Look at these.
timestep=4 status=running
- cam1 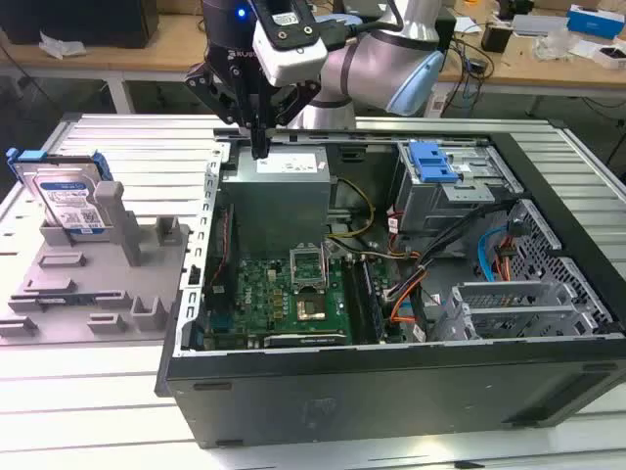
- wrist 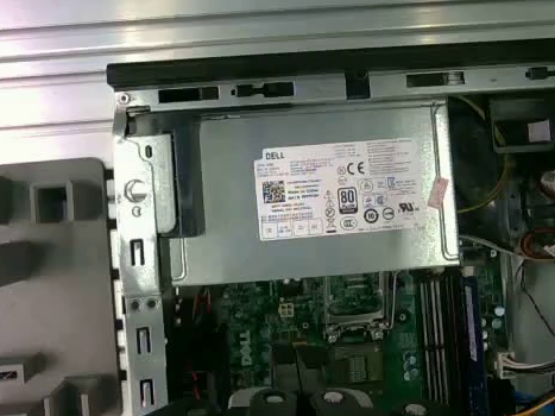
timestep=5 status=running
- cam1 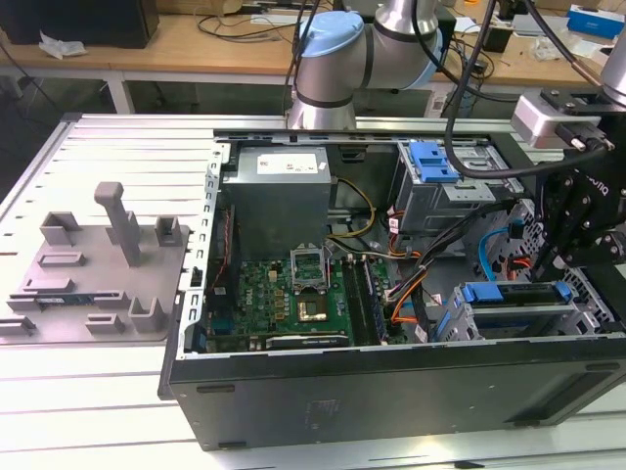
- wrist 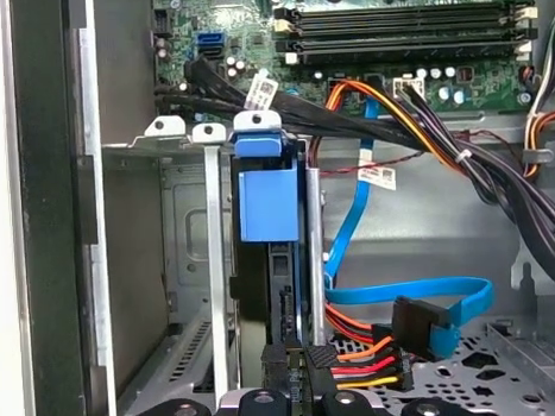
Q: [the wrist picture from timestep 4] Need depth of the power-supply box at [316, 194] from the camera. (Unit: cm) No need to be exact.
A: ~22 cm.
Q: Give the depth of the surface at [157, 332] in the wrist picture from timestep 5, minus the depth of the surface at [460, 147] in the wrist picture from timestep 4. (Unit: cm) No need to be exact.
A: -8 cm.
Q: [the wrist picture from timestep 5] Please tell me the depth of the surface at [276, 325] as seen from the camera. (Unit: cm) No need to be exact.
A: ~18 cm.
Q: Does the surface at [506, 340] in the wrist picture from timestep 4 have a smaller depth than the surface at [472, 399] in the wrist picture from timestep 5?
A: No.
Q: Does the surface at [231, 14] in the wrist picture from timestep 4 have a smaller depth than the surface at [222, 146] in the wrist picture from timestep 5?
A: No.
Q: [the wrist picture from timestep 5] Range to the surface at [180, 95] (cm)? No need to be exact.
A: ~27 cm.
